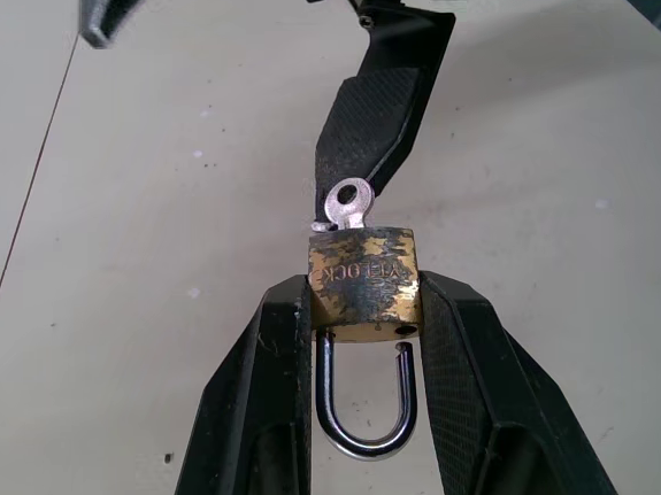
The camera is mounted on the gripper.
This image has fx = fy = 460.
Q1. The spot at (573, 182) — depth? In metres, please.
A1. ~0.211 metres

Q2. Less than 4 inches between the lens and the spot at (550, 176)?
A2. no

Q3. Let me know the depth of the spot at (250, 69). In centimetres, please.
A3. ~28.8 centimetres

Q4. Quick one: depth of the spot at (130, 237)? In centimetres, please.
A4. ~22.0 centimetres

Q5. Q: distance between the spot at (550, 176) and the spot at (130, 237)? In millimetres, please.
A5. ~203 millimetres

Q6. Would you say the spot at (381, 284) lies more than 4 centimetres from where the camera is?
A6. yes

